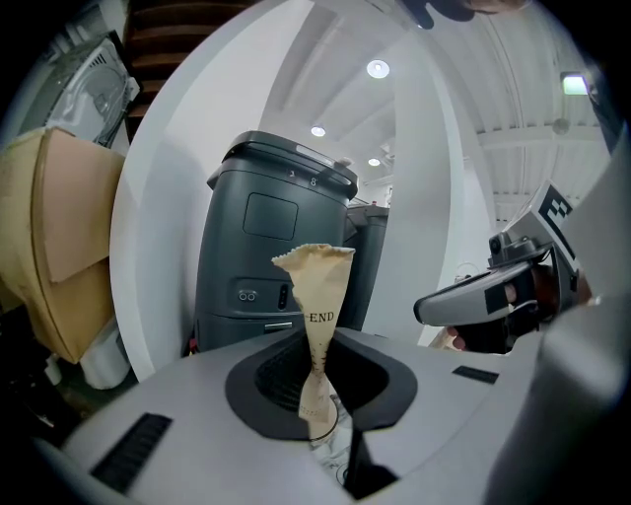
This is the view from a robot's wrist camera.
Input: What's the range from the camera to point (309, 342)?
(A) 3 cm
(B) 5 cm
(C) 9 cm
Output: (C) 9 cm
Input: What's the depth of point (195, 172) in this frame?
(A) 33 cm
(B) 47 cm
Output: (B) 47 cm
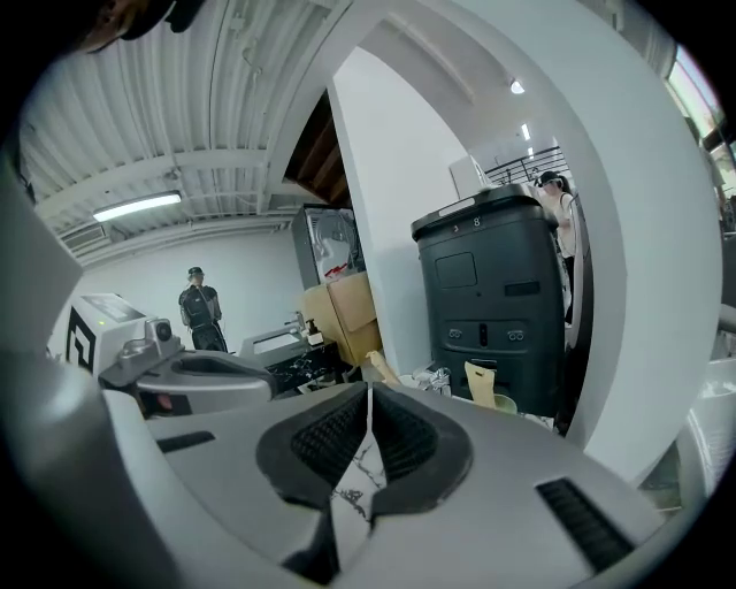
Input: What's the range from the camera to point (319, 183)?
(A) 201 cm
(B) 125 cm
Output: (A) 201 cm
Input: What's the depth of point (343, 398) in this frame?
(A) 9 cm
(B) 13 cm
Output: (A) 9 cm
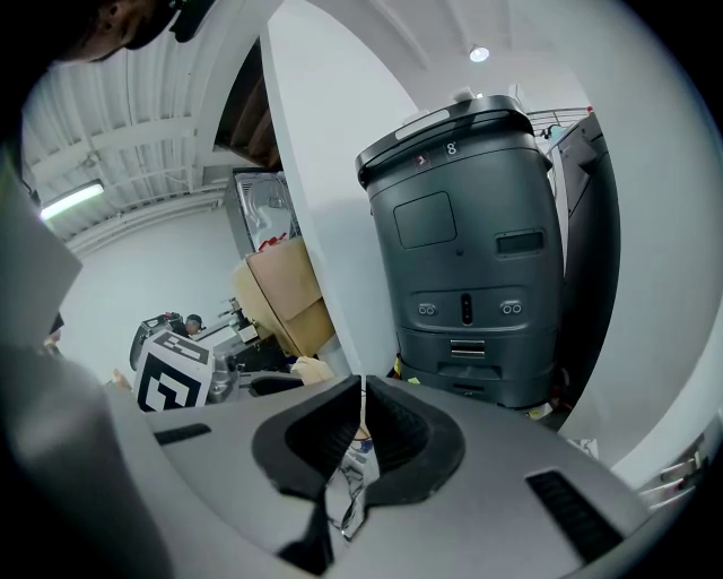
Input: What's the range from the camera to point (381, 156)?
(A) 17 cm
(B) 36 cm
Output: (B) 36 cm
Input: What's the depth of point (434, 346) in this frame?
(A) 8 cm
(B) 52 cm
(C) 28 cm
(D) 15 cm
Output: (B) 52 cm
